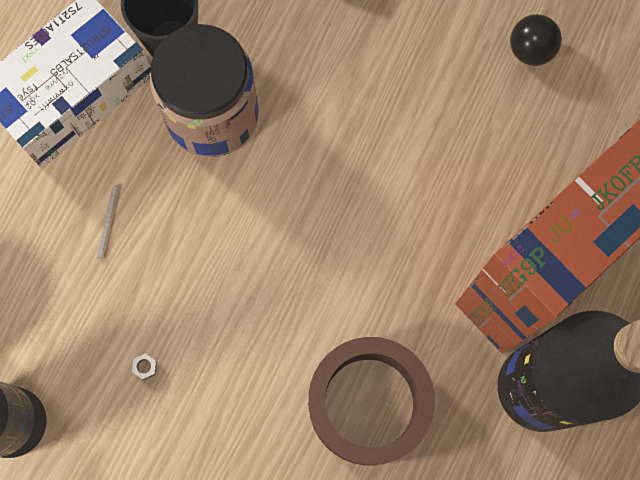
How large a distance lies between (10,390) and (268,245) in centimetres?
25.3

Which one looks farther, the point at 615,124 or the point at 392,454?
the point at 615,124

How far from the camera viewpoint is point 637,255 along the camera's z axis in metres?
0.942

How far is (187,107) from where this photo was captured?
0.853 meters

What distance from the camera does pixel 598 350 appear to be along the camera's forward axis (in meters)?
0.672

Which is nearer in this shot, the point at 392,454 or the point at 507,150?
the point at 392,454

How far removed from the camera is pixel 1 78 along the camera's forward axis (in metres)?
0.910

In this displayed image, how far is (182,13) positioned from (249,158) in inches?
5.76

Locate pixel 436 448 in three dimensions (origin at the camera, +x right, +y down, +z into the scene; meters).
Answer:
(0.099, 0.177, 0.904)

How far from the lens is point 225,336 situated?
925 mm

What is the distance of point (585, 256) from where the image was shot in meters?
0.721

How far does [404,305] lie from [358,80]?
213 mm

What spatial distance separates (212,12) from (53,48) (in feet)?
0.515

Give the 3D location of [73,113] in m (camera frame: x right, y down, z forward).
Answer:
(-0.212, -0.109, 0.915)

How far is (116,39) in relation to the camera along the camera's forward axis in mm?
918

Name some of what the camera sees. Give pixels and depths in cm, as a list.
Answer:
- nut (139, 361): 91.3 cm

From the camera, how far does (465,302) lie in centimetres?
89.3

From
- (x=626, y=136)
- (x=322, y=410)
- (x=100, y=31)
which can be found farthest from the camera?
(x=100, y=31)
